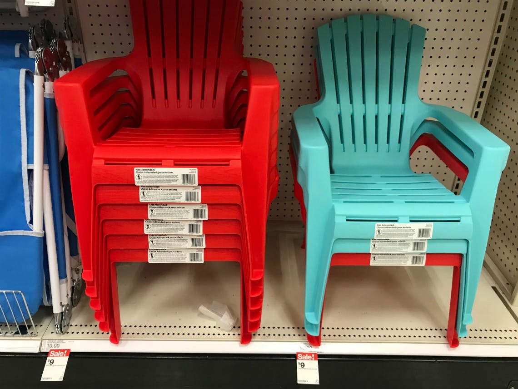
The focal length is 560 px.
1. Determine whether the chair backrest slat @ (369, 89) or the white shelf price tag @ (307, 368) is larger by longest dimension.
Options: the white shelf price tag | the chair backrest slat
the chair backrest slat
2. Is the breadth of the white shelf price tag @ (307, 368) smaller than 0.02 meters?
Options: No | Yes
No
3. I'm about to grab the clear plastic piece on shelf @ (219, 315). How wide is it?
Options: 0.039 meters | 0.058 meters
0.039 meters
4. From where the camera stands, is the chair backrest slat @ (369, 89) or the white shelf price tag @ (307, 368) closer?
Options: the chair backrest slat | the white shelf price tag
the white shelf price tag
5. How far into the scene is the clear plastic piece on shelf @ (219, 315), counting from the camera?
Options: 0.984 meters | 2.030 meters
0.984 meters
